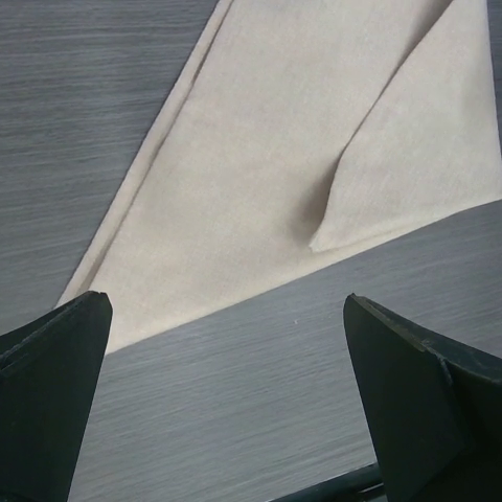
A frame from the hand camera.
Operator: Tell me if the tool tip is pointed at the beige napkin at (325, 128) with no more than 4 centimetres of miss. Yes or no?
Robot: no
